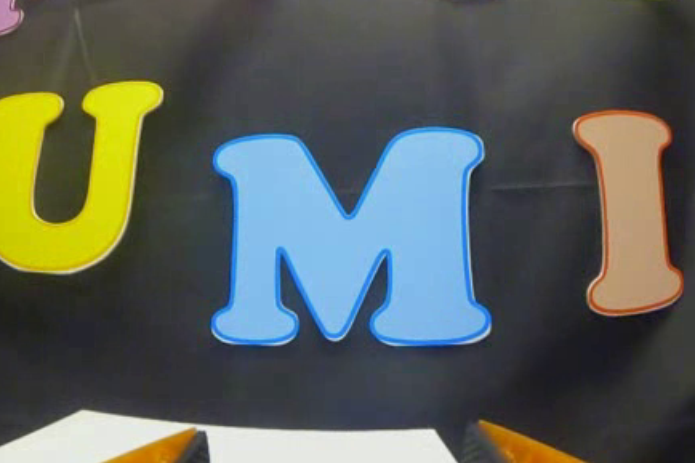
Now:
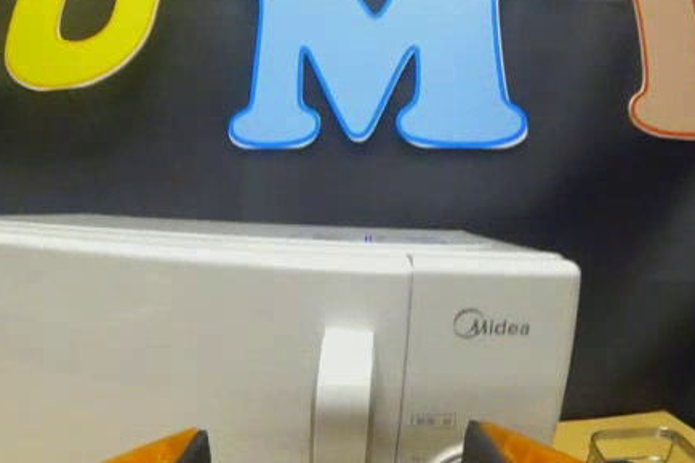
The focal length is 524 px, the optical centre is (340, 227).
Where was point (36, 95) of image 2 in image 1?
[18, 271]
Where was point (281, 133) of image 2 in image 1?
[261, 332]
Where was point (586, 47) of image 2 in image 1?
[551, 231]
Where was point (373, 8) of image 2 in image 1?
[347, 206]
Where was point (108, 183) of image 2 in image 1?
[99, 364]
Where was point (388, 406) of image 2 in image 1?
out of view
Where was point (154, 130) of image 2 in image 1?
[139, 318]
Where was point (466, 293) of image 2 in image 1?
out of view
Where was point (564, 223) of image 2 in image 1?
[523, 402]
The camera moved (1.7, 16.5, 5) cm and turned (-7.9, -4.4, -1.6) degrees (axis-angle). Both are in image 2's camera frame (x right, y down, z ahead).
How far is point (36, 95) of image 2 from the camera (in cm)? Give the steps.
Match in image 1: (18, 271)
Lens distortion: too large to triangulate
Depth: about 59.6 cm
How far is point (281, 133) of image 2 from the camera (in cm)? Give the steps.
Match in image 1: (261, 332)
Lens distortion: too large to triangulate
Depth: about 55.1 cm
